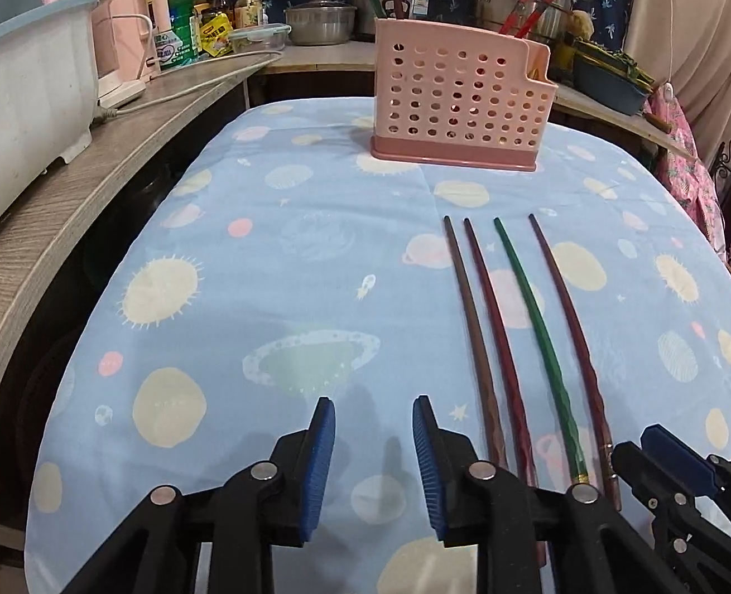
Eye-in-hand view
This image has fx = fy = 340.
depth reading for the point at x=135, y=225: 0.431 m.
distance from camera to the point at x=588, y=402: 0.161 m.
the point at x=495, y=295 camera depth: 0.211 m.
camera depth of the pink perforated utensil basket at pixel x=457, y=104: 0.279 m.
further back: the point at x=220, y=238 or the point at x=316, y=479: The point at x=220, y=238.
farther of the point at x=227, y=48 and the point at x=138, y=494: The point at x=227, y=48.
